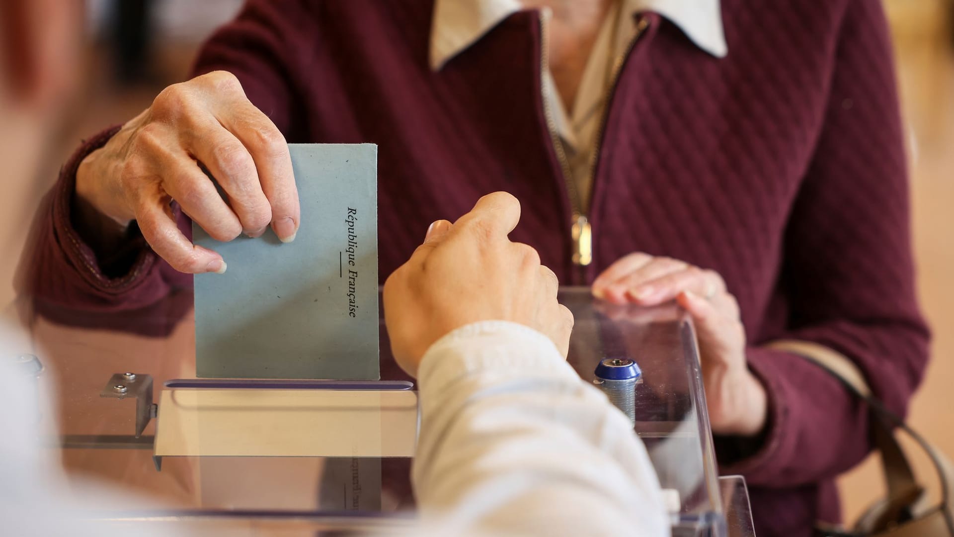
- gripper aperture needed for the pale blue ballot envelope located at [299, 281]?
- Approximately 9.8 centimetres.
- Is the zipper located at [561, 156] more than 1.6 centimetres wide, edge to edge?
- Yes
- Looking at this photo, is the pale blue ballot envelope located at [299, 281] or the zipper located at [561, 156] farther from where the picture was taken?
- The zipper, I'd say.
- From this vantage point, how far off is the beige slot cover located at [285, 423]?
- About 64.2 centimetres from the camera.
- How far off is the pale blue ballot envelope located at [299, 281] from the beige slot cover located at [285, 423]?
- ~7.0 centimetres
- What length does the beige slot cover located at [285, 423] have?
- Best guess, 12.3 centimetres.
